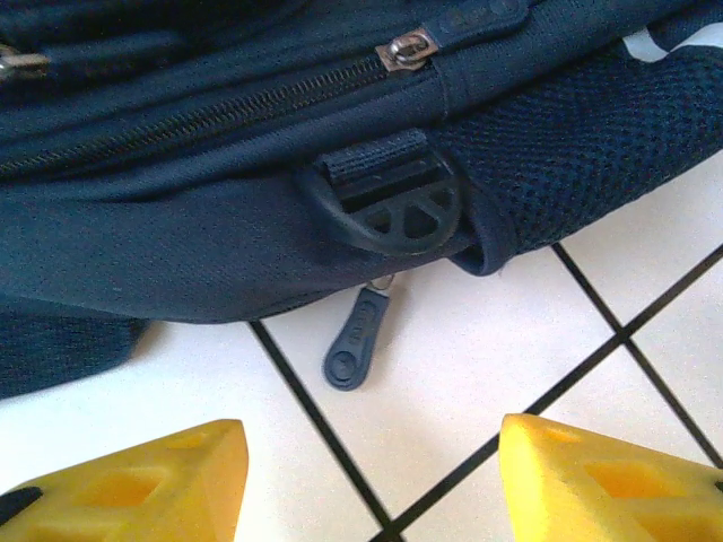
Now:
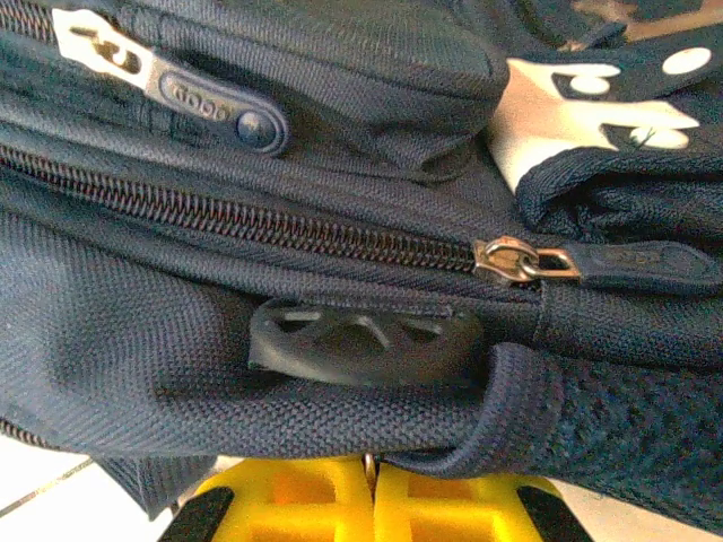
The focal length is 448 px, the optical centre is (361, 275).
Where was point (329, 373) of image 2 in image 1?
moved
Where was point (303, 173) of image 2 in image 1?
moved
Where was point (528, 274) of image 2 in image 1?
moved
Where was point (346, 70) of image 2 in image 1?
out of view
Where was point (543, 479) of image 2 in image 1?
on the gripper
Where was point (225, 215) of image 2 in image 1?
moved
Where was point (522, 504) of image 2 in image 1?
on the gripper
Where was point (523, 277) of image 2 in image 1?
moved
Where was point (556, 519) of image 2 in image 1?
on the gripper
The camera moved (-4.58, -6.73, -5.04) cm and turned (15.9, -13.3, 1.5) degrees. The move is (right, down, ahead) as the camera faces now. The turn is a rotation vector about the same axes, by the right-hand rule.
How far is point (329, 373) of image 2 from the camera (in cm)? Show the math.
Same point in image 1: it moved, so can't triangulate
Depth by eye ≈ 6.1 cm
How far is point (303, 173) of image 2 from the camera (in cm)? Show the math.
Same point in image 1: it moved, so can't triangulate
Depth by eye ≈ 9.3 cm
